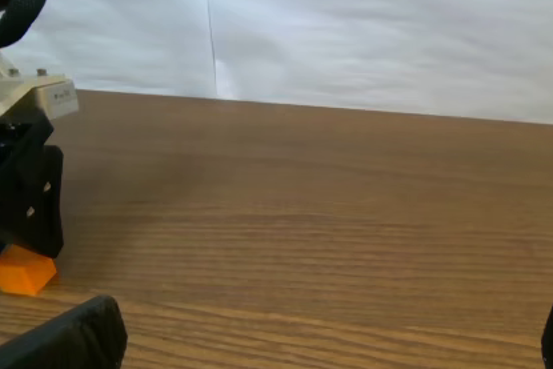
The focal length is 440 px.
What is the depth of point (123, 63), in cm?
63.3
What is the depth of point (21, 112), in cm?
28.2
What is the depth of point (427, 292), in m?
0.340
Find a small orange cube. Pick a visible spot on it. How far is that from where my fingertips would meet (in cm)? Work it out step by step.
Where the fingertips would meet: pixel (332, 323), depth ≈ 9.9 cm
Small orange cube: pixel (23, 271), depth ≈ 31.0 cm
Forward = object depth - fingertip depth = 31.0 - 9.9 = 21.1 cm
Right of the fingertips ≈ -22.1 cm
Down from the fingertips ≈ 2.8 cm
Total distance = √(forward² + right² + down²) = √(21.1² + (-22.1)² + 2.8²) = 30.7 cm
